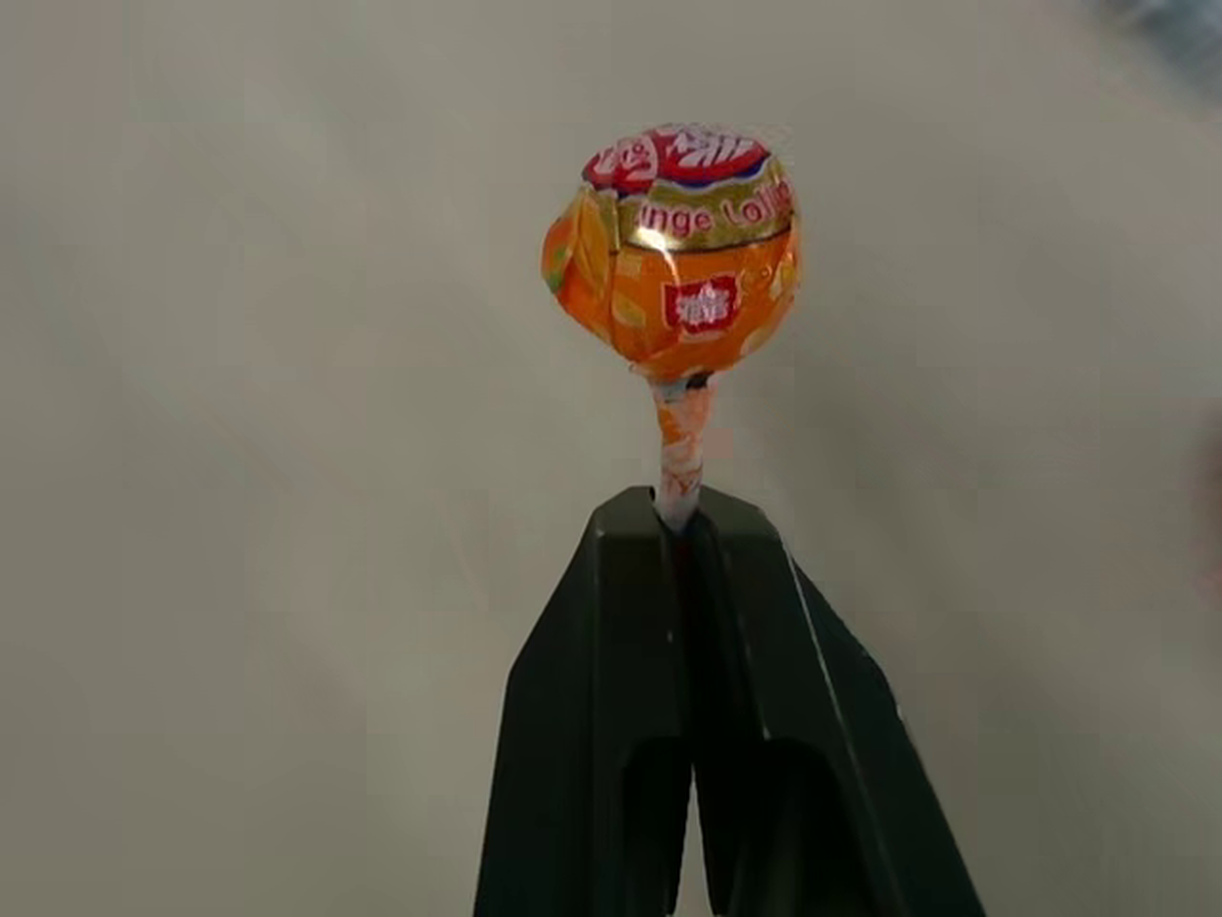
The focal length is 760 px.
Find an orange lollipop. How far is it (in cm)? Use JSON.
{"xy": [673, 249], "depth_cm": 8.0}
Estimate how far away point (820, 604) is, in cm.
7.0
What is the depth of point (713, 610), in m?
0.070
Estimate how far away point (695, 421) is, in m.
0.085
